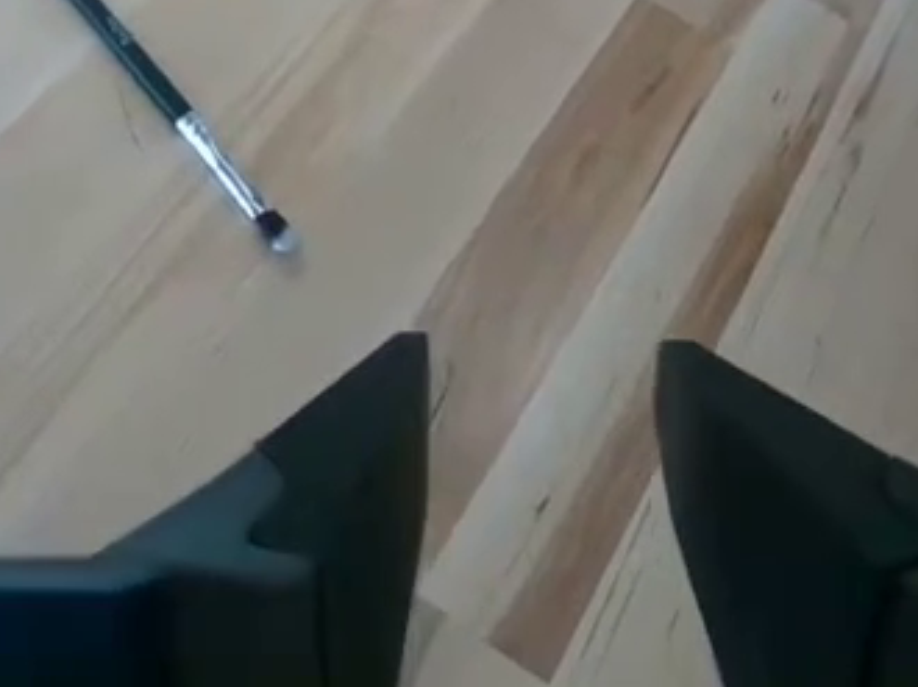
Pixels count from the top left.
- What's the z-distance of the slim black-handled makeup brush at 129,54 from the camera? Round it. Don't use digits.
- Twenty-nine centimetres
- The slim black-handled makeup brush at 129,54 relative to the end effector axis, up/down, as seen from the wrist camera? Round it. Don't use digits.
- One centimetre up
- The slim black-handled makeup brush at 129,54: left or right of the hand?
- Left
